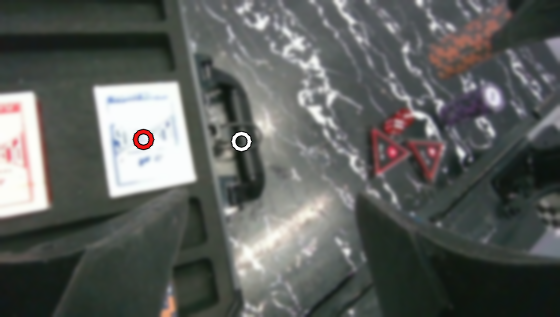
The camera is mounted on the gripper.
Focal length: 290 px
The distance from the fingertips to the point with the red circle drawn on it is 139 mm.
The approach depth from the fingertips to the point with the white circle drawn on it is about 124 mm.
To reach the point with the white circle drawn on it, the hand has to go left.
